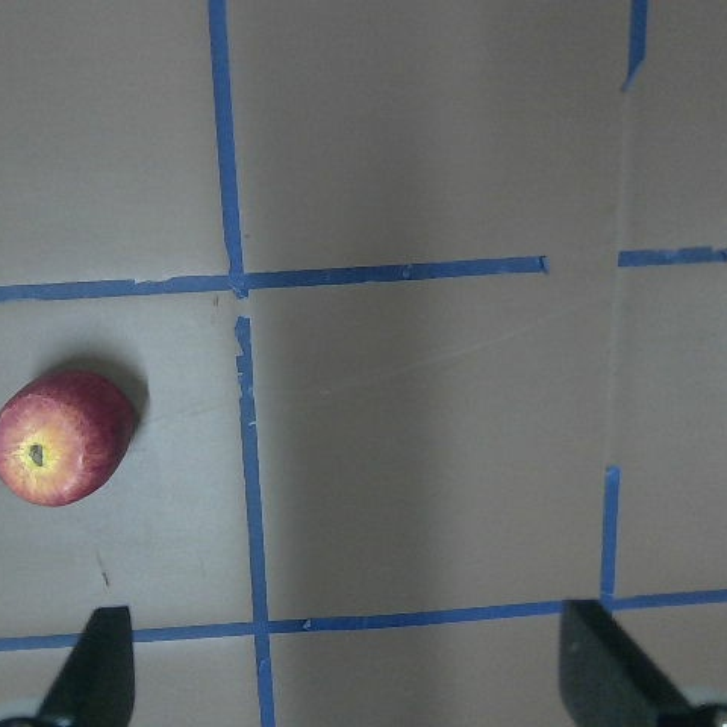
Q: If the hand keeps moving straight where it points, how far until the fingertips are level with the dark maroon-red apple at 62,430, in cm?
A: 22
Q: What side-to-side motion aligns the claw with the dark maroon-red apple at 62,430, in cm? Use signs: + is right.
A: -14
